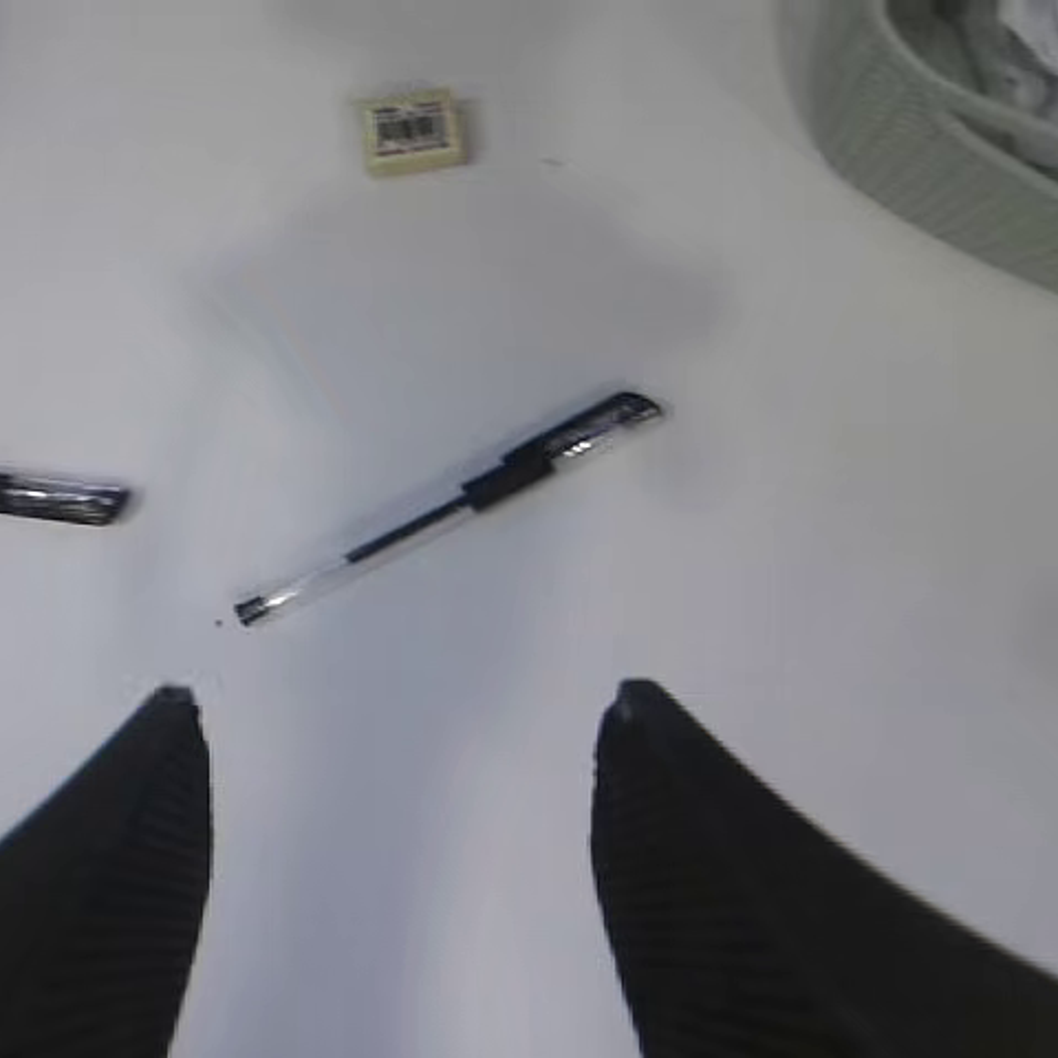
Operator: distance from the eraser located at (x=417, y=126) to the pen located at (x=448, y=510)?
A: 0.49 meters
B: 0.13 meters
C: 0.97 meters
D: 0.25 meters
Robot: B
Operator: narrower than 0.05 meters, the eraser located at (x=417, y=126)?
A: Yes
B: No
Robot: A
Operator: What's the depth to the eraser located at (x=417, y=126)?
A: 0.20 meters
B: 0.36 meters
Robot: B
